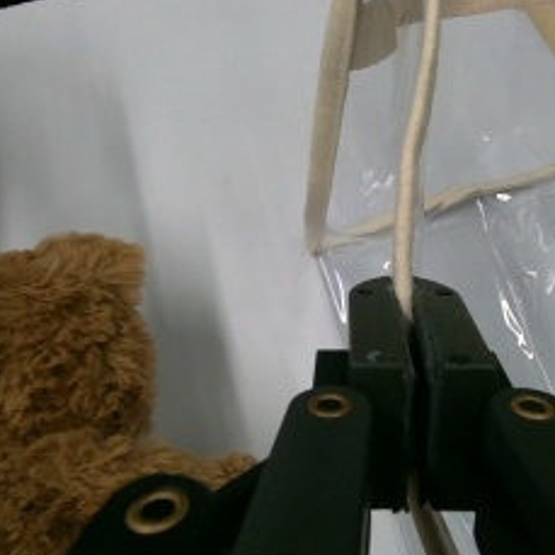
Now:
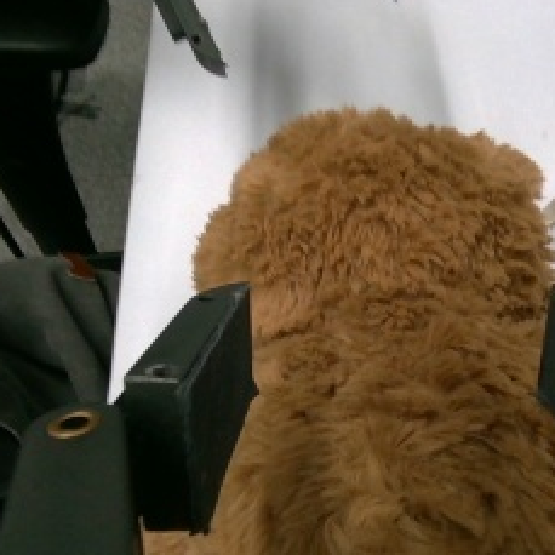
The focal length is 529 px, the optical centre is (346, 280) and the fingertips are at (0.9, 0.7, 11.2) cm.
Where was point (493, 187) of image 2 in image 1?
[35, 309]
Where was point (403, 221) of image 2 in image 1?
out of view
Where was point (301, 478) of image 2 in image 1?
out of view
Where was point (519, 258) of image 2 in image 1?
[54, 373]
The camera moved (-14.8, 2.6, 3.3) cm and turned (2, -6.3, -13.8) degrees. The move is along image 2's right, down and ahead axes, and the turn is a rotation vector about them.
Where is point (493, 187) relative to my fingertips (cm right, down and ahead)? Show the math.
In image 1: (35, 309)
Lens distortion: small
With the camera's turn undone = (35, 309) rotated by (-2, 6.3, 13.8) degrees = (108, 261)
Parallax in x = 108 - 493 = -385 px
Pixels from centre = 108 - 346 = -238 px
Depth = (focal length * move right - pixels from centre * move ahead) / parallax = (529 * (-14.8) - (-238) * 3.3) / (-385) = (-7829.2 - (-785.4)) / (-385) = -7043.8 / (-385) = 18.3 cm
Right of the camera = (x - centre x) * depth / focal length = (493 - 346) * 18.3 / 529 = 5.1 cm
Down from the camera = (y - centre y) * depth / focal length = (187 - 280) * 18.3 / 529 = -3.2 cm
Offset = (right, down, depth) - fingertips = (5.1, -3.2, 18.3) - (0.9, 0.7, 11.2) = (4.2, -3.9, 7.1) cm
Between the fingers? no
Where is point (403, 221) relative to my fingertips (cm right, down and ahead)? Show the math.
In image 1: out of view, so can't triangulate
Depth by eye ≈ 15.4 cm
Right of the camera = (x - centre x) * depth / focal length = (403 - 346) * 15.4 / 529 = 1.7 cm
Down from the camera = (y - centre y) * depth / focal length = (221 - 280) * 15.4 / 529 = -1.7 cm
Offset = (right, down, depth) - fingertips = (1.7, -1.7, 15.4) - (0.9, 0.7, 11.2) = (0.8, -2.4, 4.2) cm
Between the fingers? no
